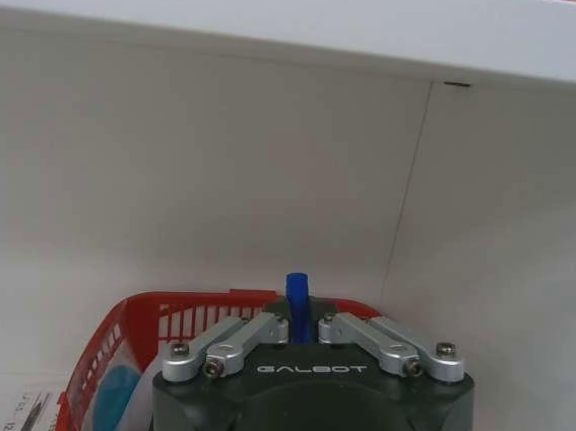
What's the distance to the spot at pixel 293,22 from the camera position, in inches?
Around 3.6 inches.
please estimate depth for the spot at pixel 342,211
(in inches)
Estimated at 14.6 inches.
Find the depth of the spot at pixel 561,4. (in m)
It's roughly 0.096 metres from the lens.
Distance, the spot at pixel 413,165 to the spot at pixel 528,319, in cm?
My estimate is 18.1 centimetres.
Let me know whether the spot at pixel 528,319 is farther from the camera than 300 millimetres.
no
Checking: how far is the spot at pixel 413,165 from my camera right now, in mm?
The depth is 359 millimetres.
